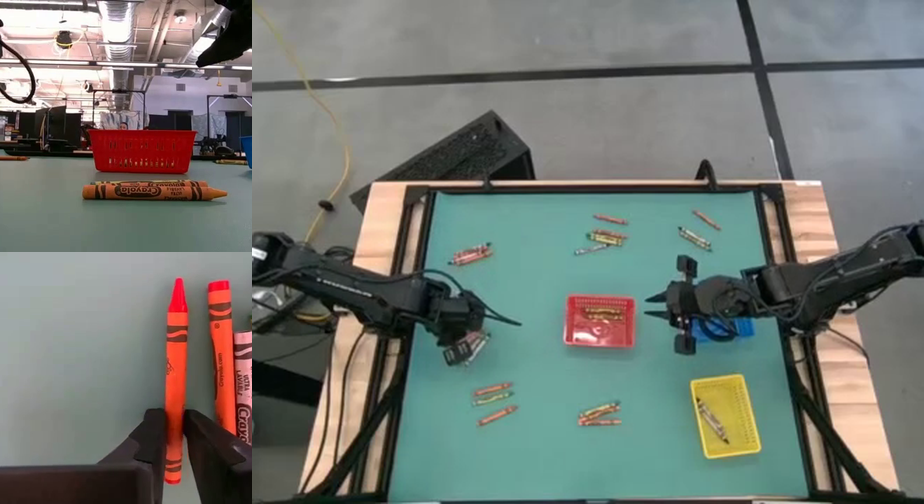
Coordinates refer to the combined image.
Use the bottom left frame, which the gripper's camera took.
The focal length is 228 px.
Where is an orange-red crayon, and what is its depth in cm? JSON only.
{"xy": [176, 343], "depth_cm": 8.6}
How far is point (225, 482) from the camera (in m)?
0.061
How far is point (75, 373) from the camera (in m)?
0.097
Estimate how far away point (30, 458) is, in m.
0.107
